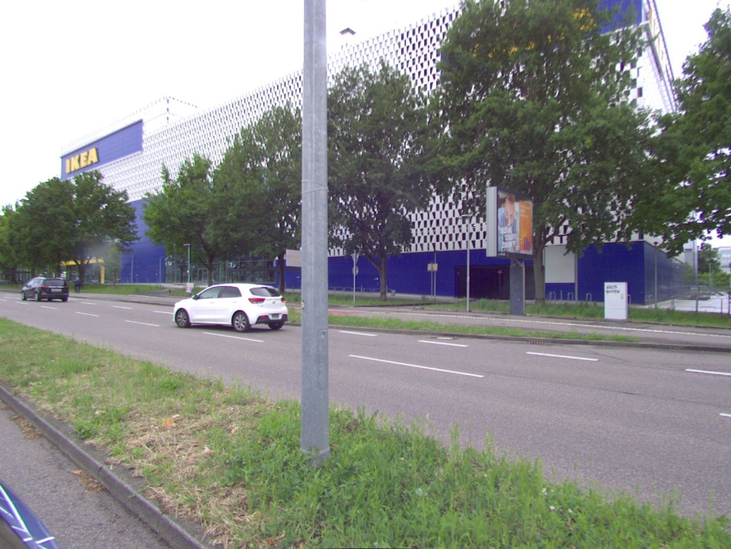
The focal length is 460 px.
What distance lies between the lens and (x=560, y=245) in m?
31.8

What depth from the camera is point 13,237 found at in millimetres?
62073

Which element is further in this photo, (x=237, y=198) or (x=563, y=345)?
(x=237, y=198)

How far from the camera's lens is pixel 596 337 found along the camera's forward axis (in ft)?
40.8

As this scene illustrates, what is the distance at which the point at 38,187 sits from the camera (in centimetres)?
5860

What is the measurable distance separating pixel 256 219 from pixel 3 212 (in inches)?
2472

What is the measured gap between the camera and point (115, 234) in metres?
59.9

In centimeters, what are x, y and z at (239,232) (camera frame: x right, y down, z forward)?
(-1219, -392, 4424)

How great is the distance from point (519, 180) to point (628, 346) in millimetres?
13149

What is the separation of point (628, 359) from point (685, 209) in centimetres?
1320

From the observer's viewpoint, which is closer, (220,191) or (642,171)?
(642,171)

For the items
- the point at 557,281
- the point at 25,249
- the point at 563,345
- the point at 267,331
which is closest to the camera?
the point at 563,345

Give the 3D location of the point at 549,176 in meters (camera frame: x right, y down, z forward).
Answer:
(8.83, -4.54, 21.73)

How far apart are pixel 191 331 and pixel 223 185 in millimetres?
28393

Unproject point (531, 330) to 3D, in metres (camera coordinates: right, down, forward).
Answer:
(5.33, 1.74, 14.62)

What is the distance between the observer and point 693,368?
27.0 feet

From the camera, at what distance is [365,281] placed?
51.0 meters

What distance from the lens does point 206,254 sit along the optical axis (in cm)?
4801

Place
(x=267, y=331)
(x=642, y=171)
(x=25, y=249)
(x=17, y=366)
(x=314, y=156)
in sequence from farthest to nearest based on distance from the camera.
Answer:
(x=25, y=249), (x=642, y=171), (x=267, y=331), (x=17, y=366), (x=314, y=156)

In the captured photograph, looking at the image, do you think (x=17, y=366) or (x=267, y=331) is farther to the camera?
(x=267, y=331)

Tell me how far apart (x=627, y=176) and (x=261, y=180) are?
91.8 feet

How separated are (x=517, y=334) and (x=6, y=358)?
11.7 m

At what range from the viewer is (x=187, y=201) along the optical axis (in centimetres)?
4444
